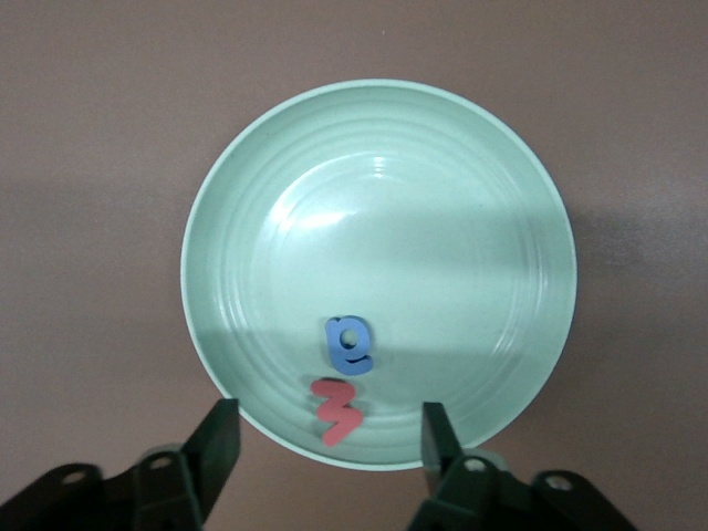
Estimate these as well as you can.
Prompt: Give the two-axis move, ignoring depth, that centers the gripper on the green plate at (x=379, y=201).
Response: Right: 2.2 centimetres, up: 9.3 centimetres

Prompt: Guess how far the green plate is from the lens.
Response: 23.1 centimetres

